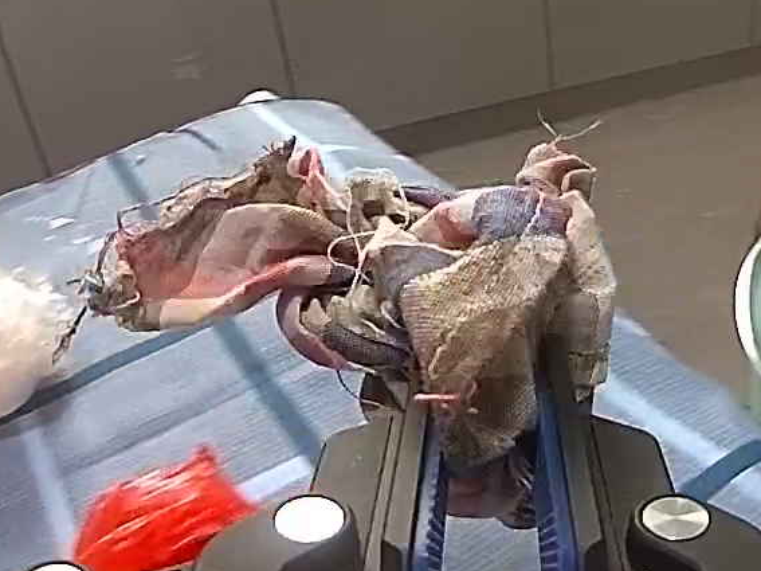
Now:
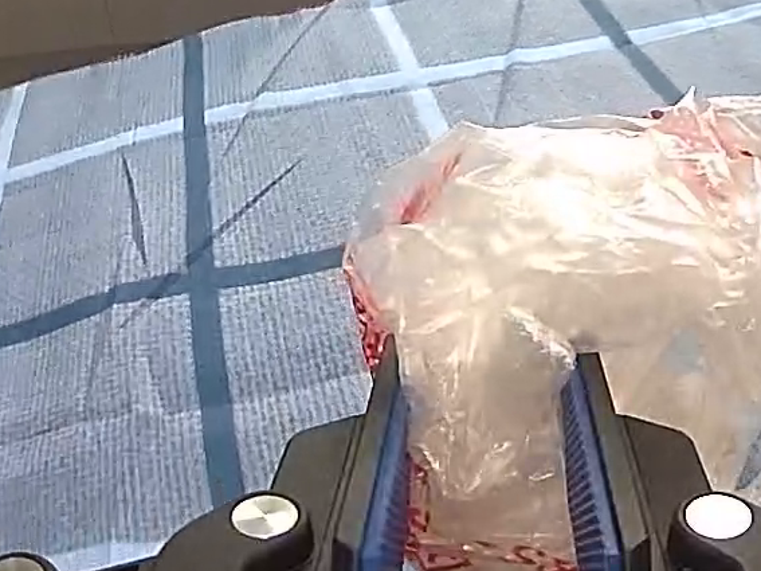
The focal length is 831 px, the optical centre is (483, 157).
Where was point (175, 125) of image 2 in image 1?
out of view
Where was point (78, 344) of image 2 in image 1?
out of view
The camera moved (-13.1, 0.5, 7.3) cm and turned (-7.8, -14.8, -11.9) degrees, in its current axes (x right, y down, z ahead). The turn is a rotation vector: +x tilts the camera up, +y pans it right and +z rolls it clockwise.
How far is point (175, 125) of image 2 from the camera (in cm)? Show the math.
Match in image 1: out of view, so can't triangulate
Depth ≈ 36.0 cm
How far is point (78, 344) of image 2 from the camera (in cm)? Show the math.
Match in image 1: out of view, so can't triangulate
Depth ≈ 26.3 cm
